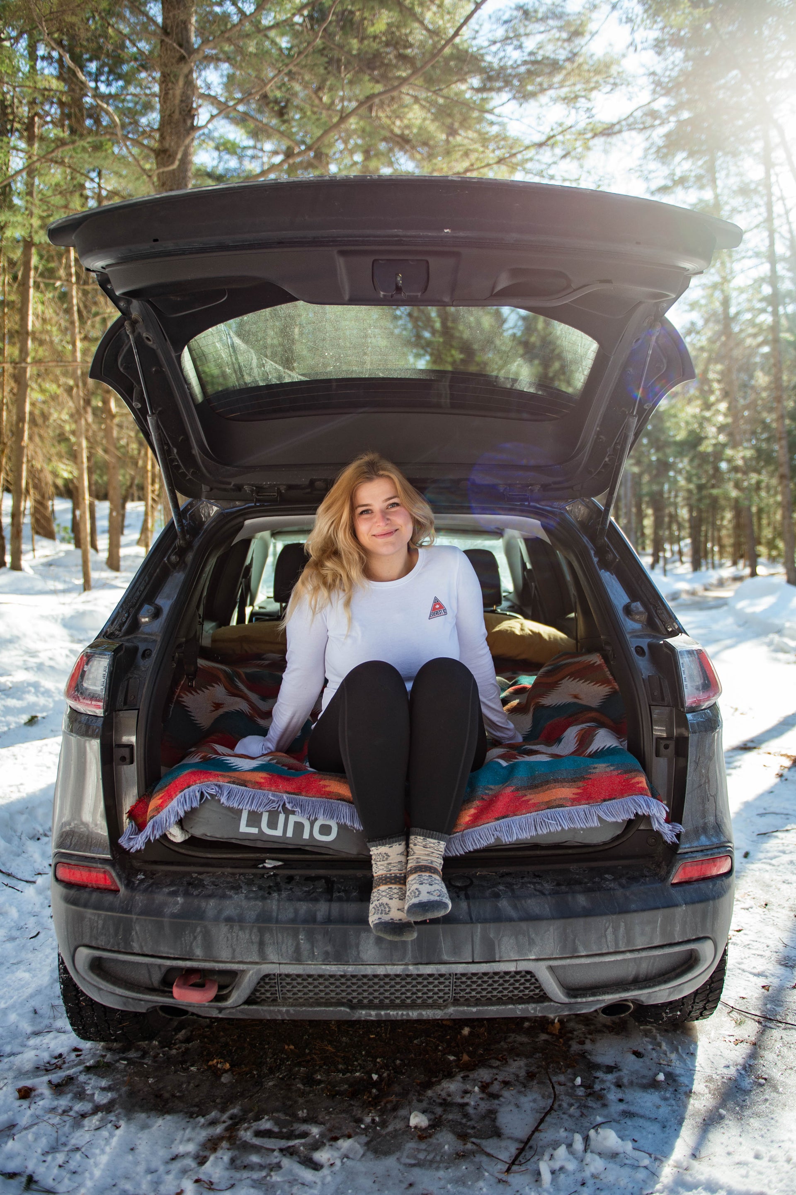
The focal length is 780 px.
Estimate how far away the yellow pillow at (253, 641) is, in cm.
378.5
